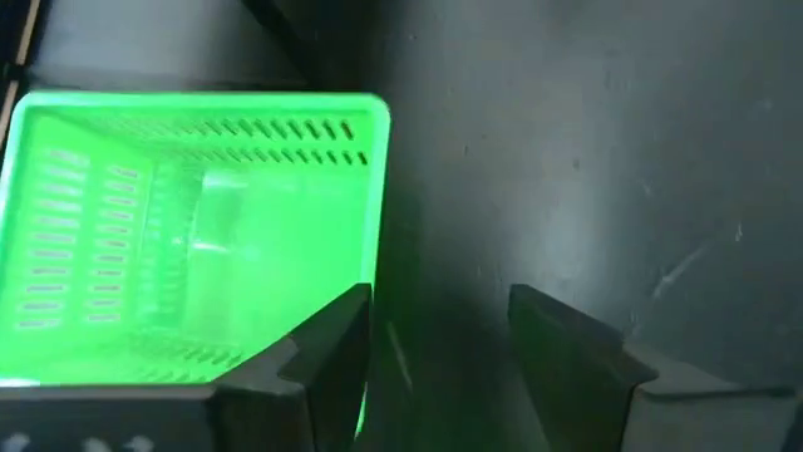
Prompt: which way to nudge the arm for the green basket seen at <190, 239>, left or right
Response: left

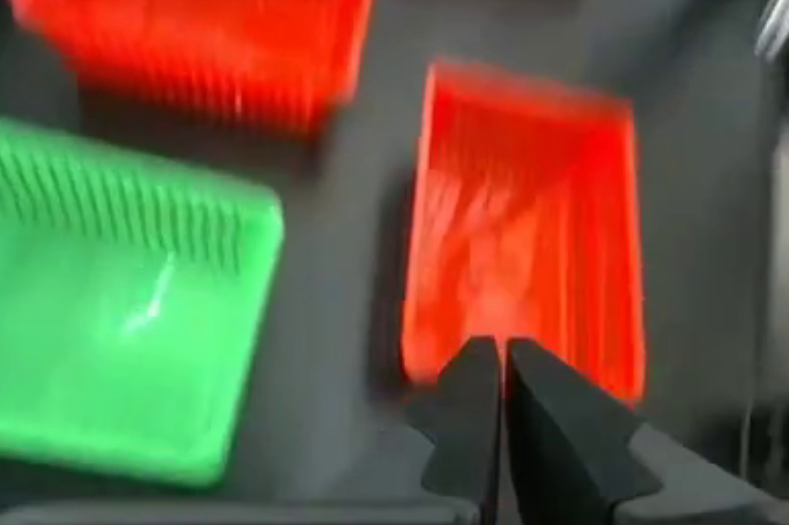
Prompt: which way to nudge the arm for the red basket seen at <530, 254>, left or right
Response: right

